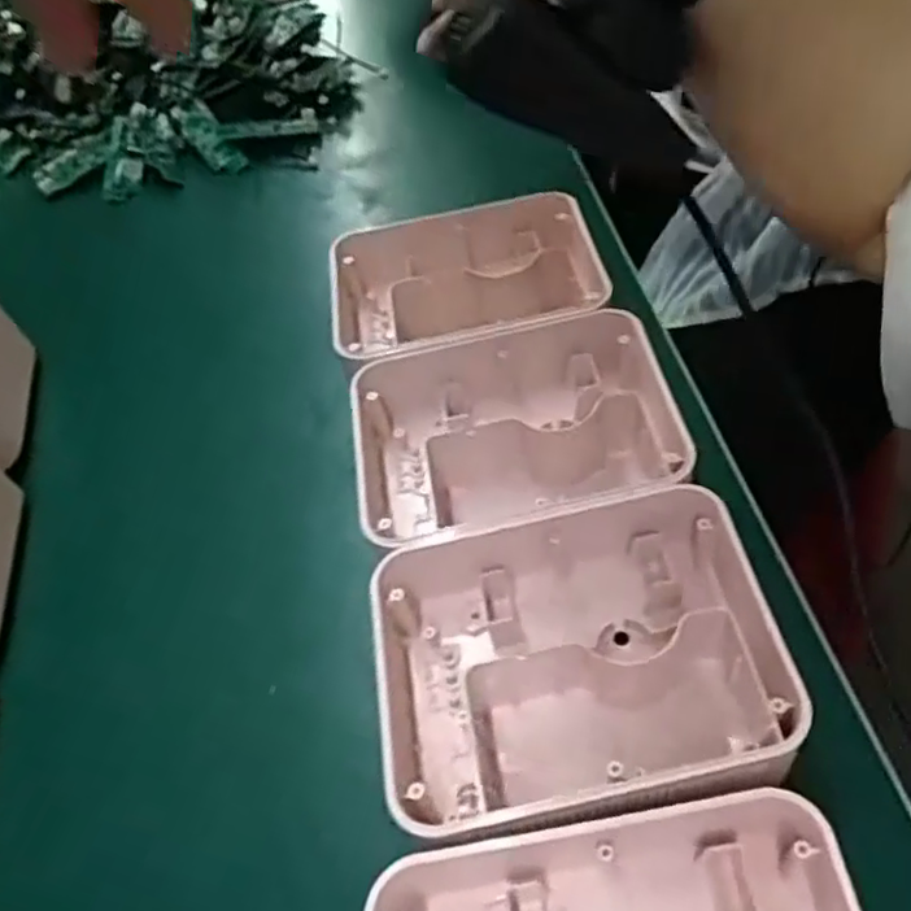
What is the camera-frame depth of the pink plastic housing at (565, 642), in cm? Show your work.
Opposite edges: (383, 769), (807, 690)
Actual size across the line of sight ≈ 14.6 cm
Apparent size = √((807 - 383)² + (769 - 690)²) = 431 px
Focal length ≈ 810 px
Depth = focal length × actual size / apparent size = 810 × 14.6 / 431 = 27.4 cm
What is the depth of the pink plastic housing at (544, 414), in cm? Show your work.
Opposite edges: (356, 467), (670, 391)
Actual size across the line of sight ≈ 13.5 cm
Apparent size = √((670 - 356)² + (467 - 391)²) = 323 px
Depth = focal length × actual size / apparent size = 810 × 13.5 / 323 = 33.9 cm
